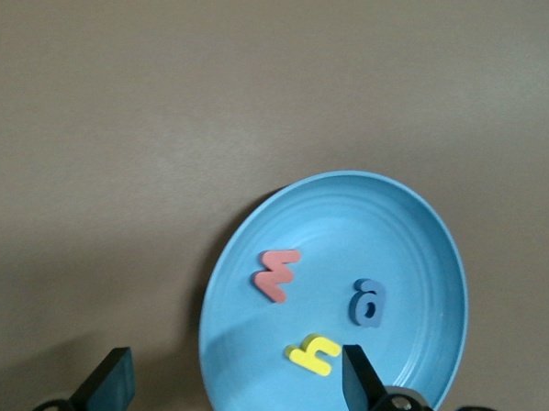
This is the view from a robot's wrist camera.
Operator: How far ahead along the tool axis is the blue plate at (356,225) from the TCP? In cm, please.
Robot: roughly 9.0 cm
Operator: Where do I need to move, side to side and up and down, to be pointing at the blue plate? In cm, please.
Robot: right 7.8 cm; up 4.7 cm
